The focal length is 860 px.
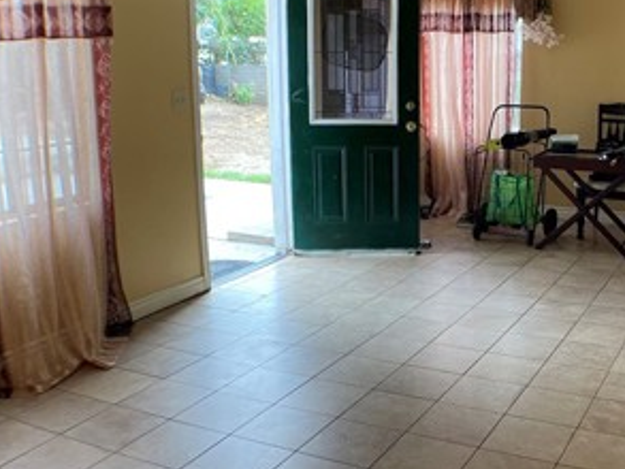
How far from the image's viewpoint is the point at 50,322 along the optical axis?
409 centimetres

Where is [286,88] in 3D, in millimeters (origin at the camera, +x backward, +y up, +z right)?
(-5739, 953, -149)

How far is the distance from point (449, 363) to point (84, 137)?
198 cm

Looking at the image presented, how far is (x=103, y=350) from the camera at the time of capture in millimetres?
4272

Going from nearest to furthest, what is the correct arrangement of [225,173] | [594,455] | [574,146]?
[594,455], [574,146], [225,173]

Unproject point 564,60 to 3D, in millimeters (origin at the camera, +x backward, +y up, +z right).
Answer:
(-6494, 1355, 1952)

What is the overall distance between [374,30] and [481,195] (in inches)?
68.5

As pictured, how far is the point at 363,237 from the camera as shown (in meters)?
5.93

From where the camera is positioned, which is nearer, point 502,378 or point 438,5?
point 502,378

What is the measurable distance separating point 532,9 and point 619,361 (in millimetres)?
3387

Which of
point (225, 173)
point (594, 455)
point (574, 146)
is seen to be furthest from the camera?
point (225, 173)

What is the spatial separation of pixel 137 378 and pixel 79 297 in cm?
50

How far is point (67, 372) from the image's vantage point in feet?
13.3

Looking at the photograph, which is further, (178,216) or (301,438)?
(178,216)

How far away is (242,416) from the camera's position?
3524 millimetres

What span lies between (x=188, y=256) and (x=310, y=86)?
142cm

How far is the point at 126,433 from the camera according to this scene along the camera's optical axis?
3.44m

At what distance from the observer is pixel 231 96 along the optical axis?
9378mm

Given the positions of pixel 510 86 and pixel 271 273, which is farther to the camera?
pixel 510 86

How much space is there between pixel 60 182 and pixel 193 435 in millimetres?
1408

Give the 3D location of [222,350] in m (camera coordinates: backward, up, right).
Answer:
(-4.26, -0.56, -0.41)

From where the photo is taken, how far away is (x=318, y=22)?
568 centimetres

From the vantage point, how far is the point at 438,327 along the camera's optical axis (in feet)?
14.5
